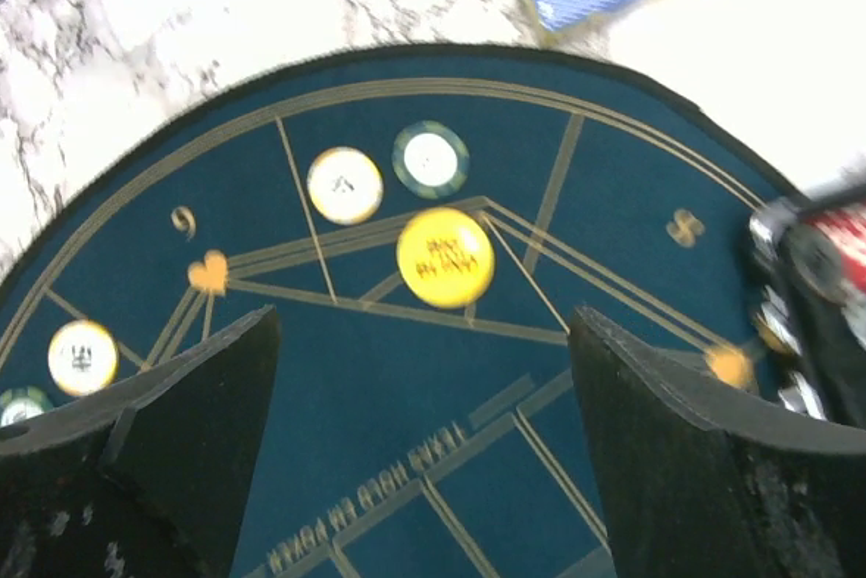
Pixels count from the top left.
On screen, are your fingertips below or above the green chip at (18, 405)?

above

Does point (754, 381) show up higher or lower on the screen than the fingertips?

lower

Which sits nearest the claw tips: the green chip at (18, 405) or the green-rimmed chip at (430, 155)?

green-rimmed chip

